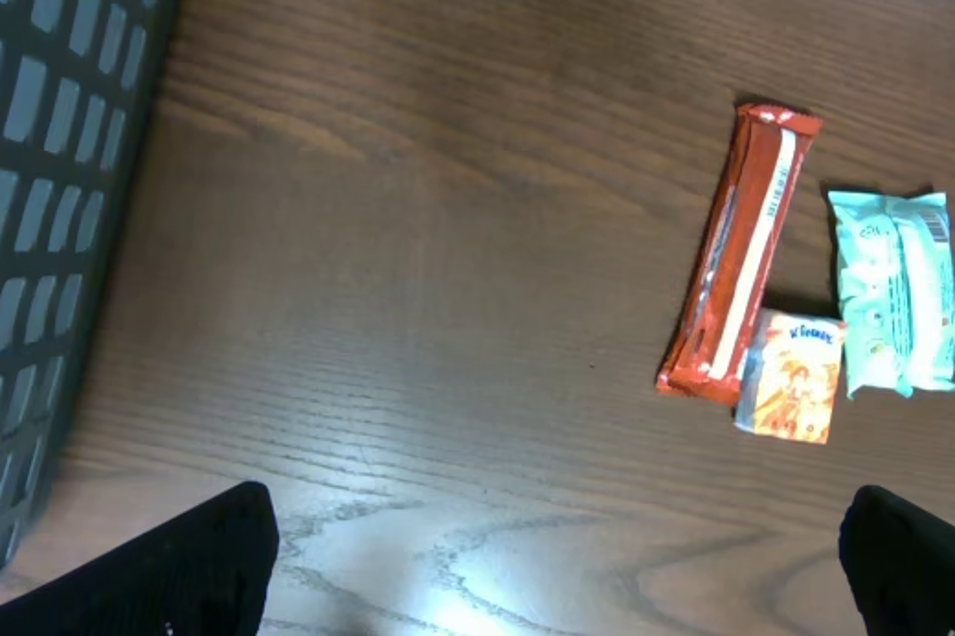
**Is the gripper going to be short of the mint-green sachet at (x=895, y=267) even after moving 60 cm in the direction it points?
Options: Yes | No**
No

**Is the gripper going to be short of the barcode at (x=932, y=219) even after moving 30 cm in the direction it points?
Options: No | Yes**
No

**Left or right: which way must the jaws travel to line up with the barcode at (x=932, y=219)?
Options: left | right**
right

**From the wrist camera, does the mint-green sachet at (x=895, y=267) show up left or right of the gripper?
Options: left | right**
right

